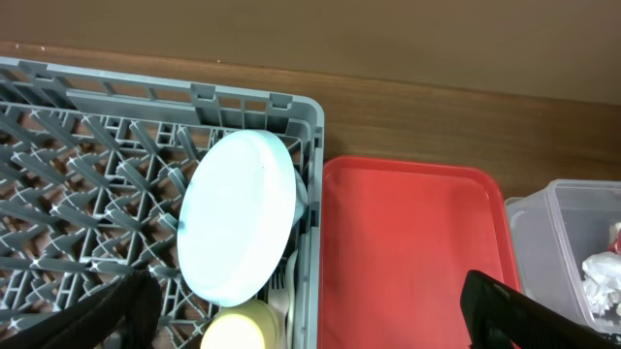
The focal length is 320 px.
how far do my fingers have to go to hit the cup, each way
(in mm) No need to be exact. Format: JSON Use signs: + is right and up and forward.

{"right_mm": -61, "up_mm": -175, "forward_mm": 121}

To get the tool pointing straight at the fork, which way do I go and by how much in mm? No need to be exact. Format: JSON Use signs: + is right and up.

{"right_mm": -34, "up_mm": -216}

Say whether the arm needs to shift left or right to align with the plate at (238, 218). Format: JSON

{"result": "left"}

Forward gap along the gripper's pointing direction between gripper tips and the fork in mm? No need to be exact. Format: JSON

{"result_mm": 202}

